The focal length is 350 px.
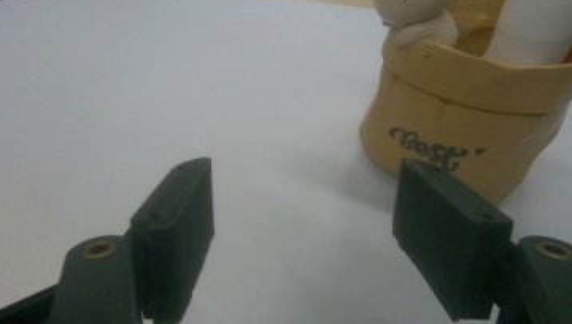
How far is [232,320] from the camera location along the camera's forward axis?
0.462 feet

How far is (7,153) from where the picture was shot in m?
0.228

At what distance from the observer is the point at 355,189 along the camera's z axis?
0.601 feet

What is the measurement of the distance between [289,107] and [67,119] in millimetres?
166

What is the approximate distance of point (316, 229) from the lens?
168mm

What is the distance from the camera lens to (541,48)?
0.115m

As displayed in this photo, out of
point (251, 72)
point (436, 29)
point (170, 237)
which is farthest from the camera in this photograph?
point (251, 72)

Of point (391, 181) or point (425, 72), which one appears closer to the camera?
point (425, 72)

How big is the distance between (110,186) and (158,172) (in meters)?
0.028

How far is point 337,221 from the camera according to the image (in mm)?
170

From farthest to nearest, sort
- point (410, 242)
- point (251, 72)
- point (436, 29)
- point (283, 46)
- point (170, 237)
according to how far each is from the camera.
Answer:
point (283, 46) → point (251, 72) → point (436, 29) → point (410, 242) → point (170, 237)

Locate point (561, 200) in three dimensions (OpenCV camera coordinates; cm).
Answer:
(13.1, 1.9, 16.8)

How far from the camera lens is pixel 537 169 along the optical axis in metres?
0.182

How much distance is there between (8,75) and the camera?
30.7 centimetres

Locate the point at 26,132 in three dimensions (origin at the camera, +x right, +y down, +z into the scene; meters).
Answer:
(-0.189, -0.021, 0.243)

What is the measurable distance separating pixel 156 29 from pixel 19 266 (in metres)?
0.261

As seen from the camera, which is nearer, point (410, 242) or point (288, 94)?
point (410, 242)

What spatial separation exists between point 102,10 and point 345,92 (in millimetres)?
329

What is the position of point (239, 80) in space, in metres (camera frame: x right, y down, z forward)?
(-0.037, -0.064, 0.268)

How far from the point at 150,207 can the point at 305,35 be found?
0.892 ft

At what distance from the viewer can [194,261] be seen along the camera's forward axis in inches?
3.09

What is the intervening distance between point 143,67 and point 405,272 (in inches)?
10.27
